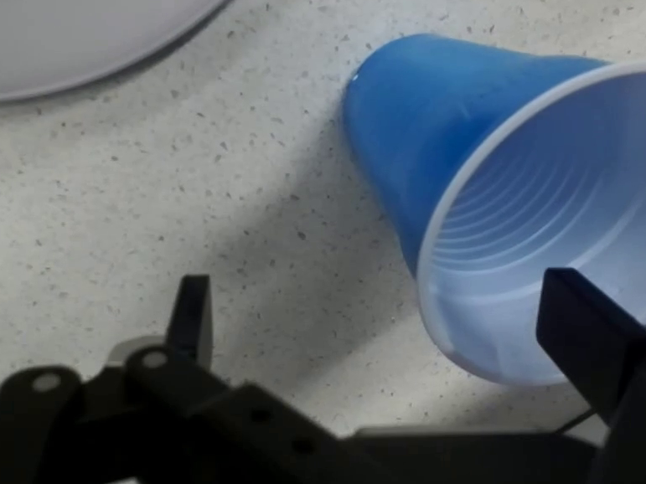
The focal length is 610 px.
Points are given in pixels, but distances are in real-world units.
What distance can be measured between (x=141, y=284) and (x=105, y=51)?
104 mm

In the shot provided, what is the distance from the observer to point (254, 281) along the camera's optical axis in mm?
279

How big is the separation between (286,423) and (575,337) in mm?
90

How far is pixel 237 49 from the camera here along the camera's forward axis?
0.741 ft

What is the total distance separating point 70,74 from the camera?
0.655 feet

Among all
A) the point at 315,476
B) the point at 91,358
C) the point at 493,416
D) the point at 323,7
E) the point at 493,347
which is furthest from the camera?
the point at 493,416

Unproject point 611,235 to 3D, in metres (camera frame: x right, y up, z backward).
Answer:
(0.090, 0.002, -0.202)

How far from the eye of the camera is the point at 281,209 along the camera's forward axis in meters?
0.27

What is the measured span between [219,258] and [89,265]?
5.5 cm

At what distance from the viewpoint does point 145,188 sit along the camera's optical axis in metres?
0.24

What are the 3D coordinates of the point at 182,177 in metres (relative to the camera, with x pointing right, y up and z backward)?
(-0.057, 0.026, -0.244)

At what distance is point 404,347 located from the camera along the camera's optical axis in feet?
1.07

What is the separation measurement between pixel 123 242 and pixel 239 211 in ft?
0.17

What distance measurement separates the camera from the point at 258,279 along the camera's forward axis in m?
0.28

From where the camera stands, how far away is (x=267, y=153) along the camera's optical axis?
0.25 metres

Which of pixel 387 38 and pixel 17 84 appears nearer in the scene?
pixel 17 84

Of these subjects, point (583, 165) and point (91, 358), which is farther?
point (91, 358)

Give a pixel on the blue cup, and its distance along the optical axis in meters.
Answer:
[431, 116], 0.171 meters
